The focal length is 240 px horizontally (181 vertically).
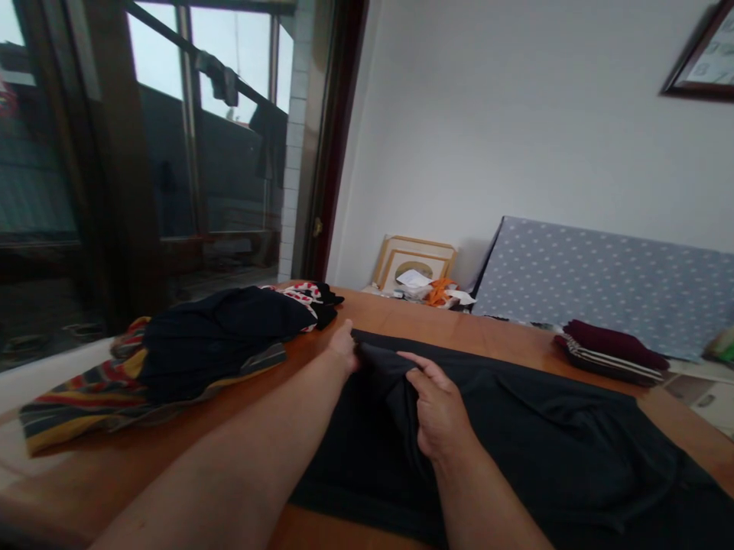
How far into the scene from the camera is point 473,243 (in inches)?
55.75

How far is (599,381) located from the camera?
1.572 ft

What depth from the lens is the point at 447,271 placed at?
1549 millimetres

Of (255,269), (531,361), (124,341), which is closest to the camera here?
(124,341)

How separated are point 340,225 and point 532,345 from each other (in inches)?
56.96

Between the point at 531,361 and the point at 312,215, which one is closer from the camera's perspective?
the point at 531,361

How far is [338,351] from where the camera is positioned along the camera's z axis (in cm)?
40.6

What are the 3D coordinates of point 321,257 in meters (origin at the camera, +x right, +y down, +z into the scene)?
(-0.259, -0.138, 1.524)

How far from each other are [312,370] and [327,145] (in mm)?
1355

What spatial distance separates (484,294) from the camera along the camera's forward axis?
51.98 inches

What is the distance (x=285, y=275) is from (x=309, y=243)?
0.375 metres

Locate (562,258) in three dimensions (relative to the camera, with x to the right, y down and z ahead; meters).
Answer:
(1.034, -0.117, 1.158)

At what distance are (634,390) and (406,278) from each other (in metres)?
1.185

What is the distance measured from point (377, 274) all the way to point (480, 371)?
4.240 ft

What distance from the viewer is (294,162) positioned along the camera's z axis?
1.362 meters

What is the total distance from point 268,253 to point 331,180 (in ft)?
2.876

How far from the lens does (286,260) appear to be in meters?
1.632

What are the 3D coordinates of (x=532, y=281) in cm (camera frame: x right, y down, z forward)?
(91.9, 4.7, 123.1)

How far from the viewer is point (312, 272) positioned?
154.8 centimetres

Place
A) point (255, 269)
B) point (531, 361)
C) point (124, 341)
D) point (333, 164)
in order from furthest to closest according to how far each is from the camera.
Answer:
1. point (255, 269)
2. point (333, 164)
3. point (531, 361)
4. point (124, 341)

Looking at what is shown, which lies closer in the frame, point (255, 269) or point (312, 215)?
point (312, 215)

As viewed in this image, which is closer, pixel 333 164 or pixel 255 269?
pixel 333 164

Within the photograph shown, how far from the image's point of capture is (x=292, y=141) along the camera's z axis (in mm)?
1315
